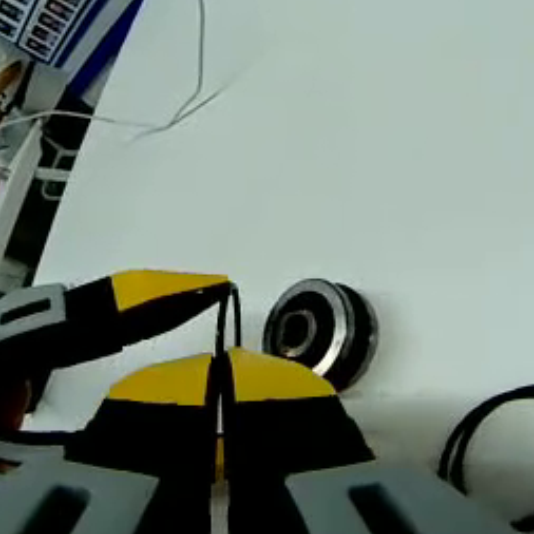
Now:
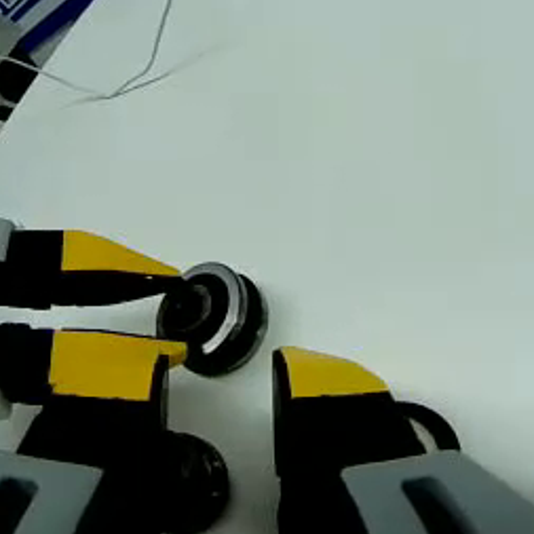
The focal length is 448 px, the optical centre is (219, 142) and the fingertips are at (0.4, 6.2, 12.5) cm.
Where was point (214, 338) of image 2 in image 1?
[326, 358]
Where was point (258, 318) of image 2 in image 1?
[367, 326]
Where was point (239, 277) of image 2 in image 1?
[338, 287]
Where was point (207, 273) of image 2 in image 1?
[306, 291]
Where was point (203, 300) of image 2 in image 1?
[308, 321]
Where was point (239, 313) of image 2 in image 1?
[347, 326]
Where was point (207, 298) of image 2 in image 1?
[311, 318]
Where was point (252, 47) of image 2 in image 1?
[295, 45]
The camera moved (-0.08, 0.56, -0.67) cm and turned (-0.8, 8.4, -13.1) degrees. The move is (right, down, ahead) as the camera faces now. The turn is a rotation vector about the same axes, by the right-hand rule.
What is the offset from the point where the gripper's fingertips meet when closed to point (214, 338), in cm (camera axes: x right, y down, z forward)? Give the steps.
Match in image 1: (326, 358)
Lens distortion: too large to triangulate
Depth by eye ≈ 14.7 cm
Right of the camera ≈ -0.2 cm
Down from the camera ≈ 6.9 cm
Offset = (right, down, depth) - fingertips = (-0.2, 6.9, 14.7) - (0.4, 6.2, 12.5) = (-0.6, 0.7, 2.2) cm
If I closed now, would that point be between the fingertips? no
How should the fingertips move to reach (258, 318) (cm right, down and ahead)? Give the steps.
Match in image 1: (367, 326)
Lens distortion: too large to triangulate
Depth by eye ≈ 15.5 cm
Right of the camera ≈ 1.4 cm
Down from the camera ≈ 6.5 cm
Offset = (right, down, depth) - fingertips = (1.4, 6.5, 15.5) - (0.4, 6.2, 12.5) = (1.0, 0.3, 3.0) cm
If I closed now, would that point be between the fingertips? no
